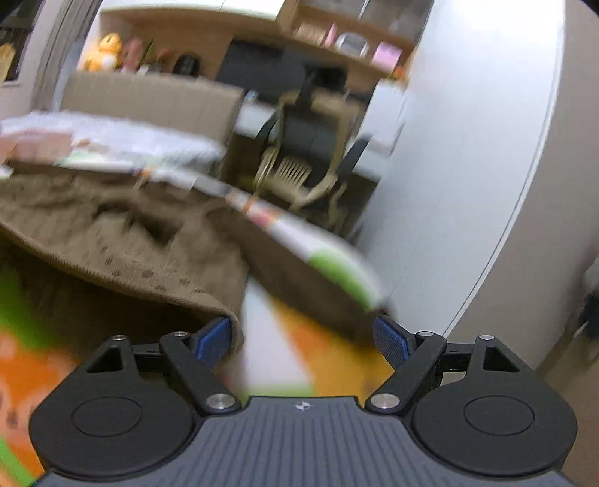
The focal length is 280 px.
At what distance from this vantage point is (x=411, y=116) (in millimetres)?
1319

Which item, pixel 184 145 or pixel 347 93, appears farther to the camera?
pixel 347 93

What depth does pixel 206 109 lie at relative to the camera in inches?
53.38

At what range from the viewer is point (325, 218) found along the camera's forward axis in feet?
4.500

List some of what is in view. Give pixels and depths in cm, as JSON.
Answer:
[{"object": "white wardrobe", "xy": [468, 150], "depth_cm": 73.8}, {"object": "cream chair", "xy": [300, 169], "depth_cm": 133.1}]

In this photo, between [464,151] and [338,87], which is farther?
[338,87]

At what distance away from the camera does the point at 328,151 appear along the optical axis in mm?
1494

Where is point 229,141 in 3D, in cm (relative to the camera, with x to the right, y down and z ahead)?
(-42.8, -66.1, 149.8)

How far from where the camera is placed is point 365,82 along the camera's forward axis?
1.760 meters

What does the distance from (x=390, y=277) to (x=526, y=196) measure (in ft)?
2.207

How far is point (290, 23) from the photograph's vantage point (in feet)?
4.769

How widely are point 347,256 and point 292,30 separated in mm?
1919

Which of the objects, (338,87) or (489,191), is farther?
(338,87)

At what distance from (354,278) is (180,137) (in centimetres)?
121.0

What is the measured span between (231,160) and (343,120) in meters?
0.815

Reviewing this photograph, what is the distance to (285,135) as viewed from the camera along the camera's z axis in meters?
1.422

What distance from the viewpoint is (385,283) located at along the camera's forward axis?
1.125 m

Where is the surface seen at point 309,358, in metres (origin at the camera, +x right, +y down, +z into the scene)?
(0.005, 0.094, 0.244)
